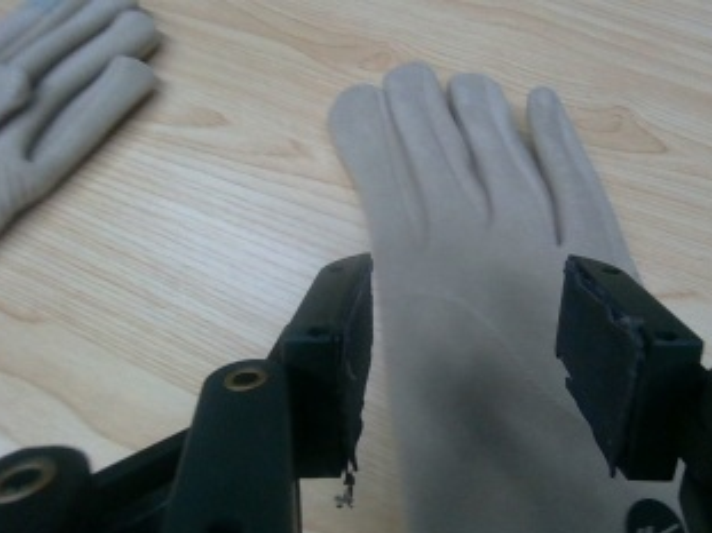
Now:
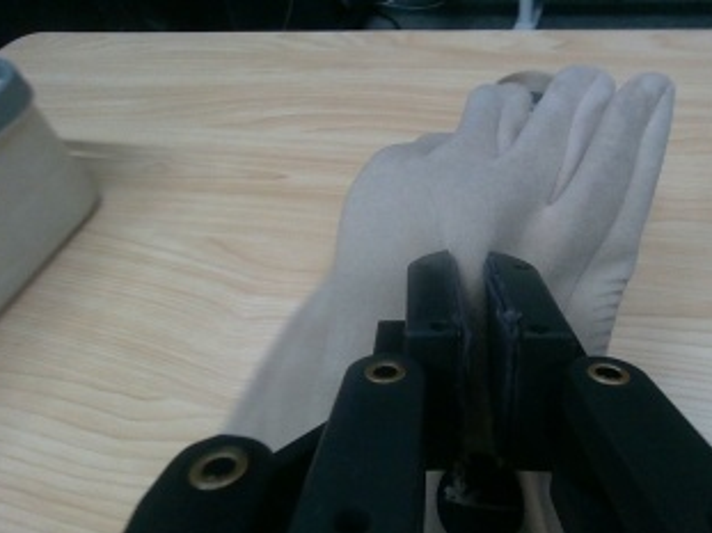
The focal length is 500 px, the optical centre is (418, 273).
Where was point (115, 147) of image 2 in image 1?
out of view
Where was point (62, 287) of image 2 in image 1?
out of view
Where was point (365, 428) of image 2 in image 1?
on the gripper
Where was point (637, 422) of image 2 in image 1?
on the gripper
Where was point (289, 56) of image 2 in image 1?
out of view
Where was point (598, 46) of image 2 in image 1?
out of view
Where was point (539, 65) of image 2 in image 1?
out of view
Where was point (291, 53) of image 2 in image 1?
out of view
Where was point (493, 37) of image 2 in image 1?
out of view
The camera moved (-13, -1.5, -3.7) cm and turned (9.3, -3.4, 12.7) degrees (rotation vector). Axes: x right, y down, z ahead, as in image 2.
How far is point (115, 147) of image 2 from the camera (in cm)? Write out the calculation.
Match in image 1: out of view, so can't triangulate
Depth by eye ≈ 36.8 cm
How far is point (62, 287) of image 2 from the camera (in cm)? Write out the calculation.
Match in image 1: out of view, so can't triangulate
Depth by eye ≈ 28.4 cm
